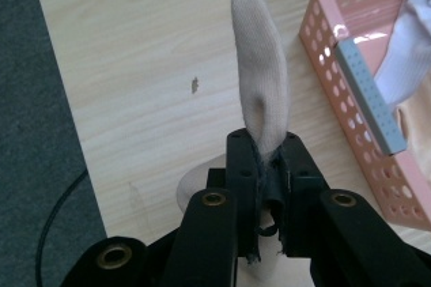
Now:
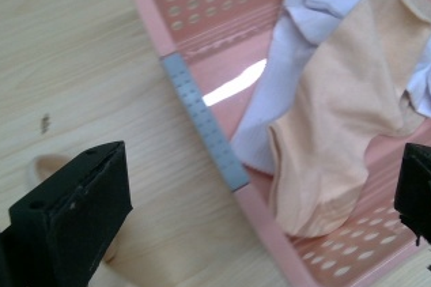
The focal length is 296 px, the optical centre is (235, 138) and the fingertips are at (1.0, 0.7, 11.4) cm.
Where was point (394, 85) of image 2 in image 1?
out of view
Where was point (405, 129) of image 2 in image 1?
out of view
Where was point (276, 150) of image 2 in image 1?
[402, 128]
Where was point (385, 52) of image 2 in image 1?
out of view
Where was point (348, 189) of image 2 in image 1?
out of view
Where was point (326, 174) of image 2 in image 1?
out of view
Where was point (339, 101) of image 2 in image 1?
out of view
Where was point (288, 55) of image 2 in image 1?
[408, 49]
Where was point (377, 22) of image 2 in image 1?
out of view
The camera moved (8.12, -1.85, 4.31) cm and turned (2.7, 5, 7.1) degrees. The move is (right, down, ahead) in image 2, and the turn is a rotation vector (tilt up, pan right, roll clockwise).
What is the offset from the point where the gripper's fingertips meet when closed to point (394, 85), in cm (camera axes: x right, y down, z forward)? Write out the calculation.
Match in image 1: out of view, so can't triangulate
Depth by eye ≈ 21.6 cm
Right of the camera ≈ 11.7 cm
Down from the camera ≈ -4.0 cm
Offset = (right, down, depth) - fingertips = (11.7, -4.0, 21.6) - (1.0, 0.7, 11.4) = (10.7, -4.7, 10.2) cm
Between the fingers? no
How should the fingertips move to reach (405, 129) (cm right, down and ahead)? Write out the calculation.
Match in image 1: out of view, so can't triangulate
Depth by eye ≈ 23.7 cm
Right of the camera ≈ 13.8 cm
Down from the camera ≈ -0.7 cm
Offset = (right, down, depth) - fingertips = (13.8, -0.7, 23.7) - (1.0, 0.7, 11.4) = (12.8, -1.4, 12.3) cm
Between the fingers? no
